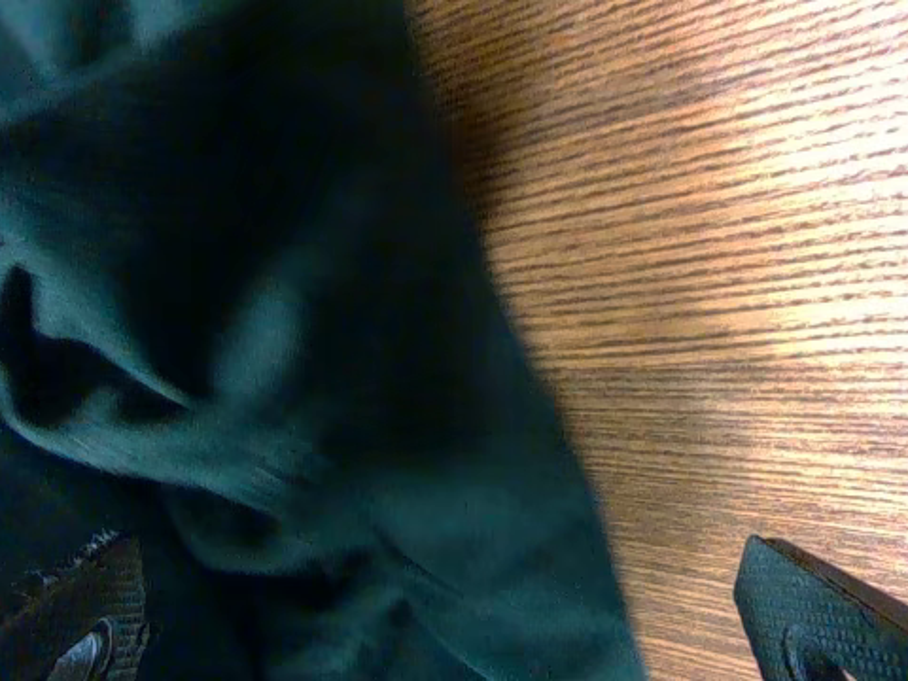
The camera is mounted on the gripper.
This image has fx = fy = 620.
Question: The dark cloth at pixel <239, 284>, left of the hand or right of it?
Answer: left

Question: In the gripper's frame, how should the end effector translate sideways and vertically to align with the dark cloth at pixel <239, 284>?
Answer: left 5.1 centimetres and up 2.3 centimetres

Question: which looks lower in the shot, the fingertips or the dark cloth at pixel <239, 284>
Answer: the fingertips

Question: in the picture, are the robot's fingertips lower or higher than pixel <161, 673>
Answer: higher

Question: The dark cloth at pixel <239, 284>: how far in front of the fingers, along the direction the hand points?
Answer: 6.3 centimetres

